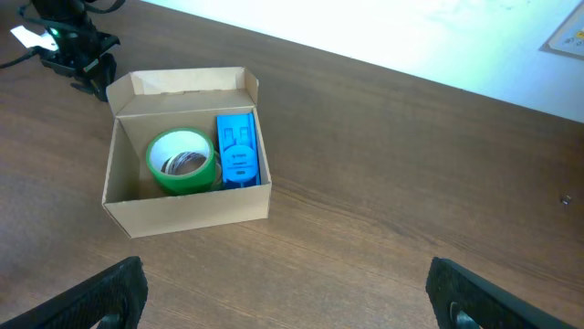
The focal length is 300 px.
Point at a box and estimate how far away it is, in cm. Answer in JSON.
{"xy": [162, 100], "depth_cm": 43.4}
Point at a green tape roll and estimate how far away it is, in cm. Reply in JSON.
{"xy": [179, 147], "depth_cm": 45.2}
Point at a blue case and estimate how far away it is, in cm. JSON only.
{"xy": [235, 124], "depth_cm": 43.4}
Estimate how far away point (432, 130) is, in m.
0.60
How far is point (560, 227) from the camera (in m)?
0.50
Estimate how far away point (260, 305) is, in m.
0.37
